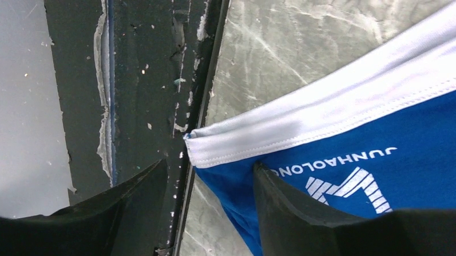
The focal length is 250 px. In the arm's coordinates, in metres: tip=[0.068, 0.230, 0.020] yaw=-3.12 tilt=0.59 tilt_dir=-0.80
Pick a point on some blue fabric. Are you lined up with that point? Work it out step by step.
Blue fabric: at (412, 174)
Where the gripper would land: (208, 167)
Gap right in the image ≈ 0.100 m
Gap up in the image ≈ 0.017 m (as if seen from straight overhead; perspective puts the point's pixel below the landing spot)
Image right, in the arm's axes = (cos(yaw), sin(yaw)) = (cos(-3.12), sin(-3.12)) = (-1.000, -0.022)
Image up, in the arm's axes = (-sin(yaw), cos(yaw)) = (0.022, -1.000)
Move = gap right × image right + gap up × image up = 0.100 × (-1.000, -0.022) + 0.017 × (0.022, -1.000) = (-0.100, -0.019) m
New position = tip + move = (0.068, 0.230) + (-0.100, -0.019) = (-0.032, 0.211) m
Distance to move = √((-0.100)² + (-0.019)²) = 0.102 m
Lined up (within 0.02 m)? 0.102 ≥ 0.02, so no
